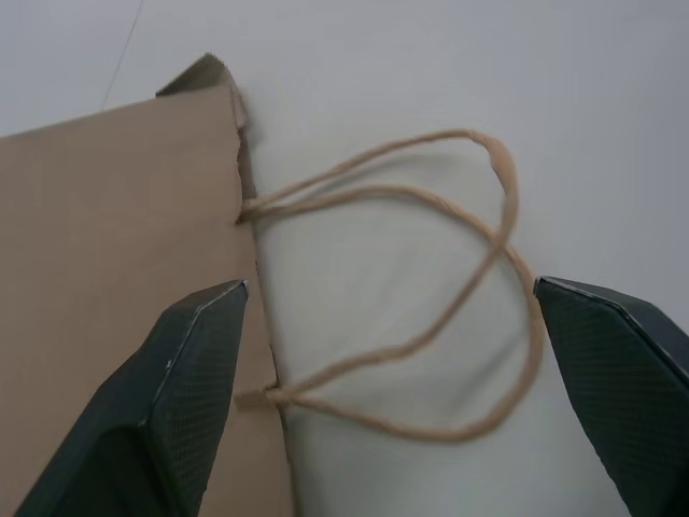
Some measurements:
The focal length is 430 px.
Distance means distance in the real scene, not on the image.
A straight line from point [131, 45] to point [602, 434] would be 32.9 centimetres long.
Point [131, 45] sits 27.7 centimetres from the camera.
From the viewpoint of this photo, point [607, 450] is 7.5 centimetres away.
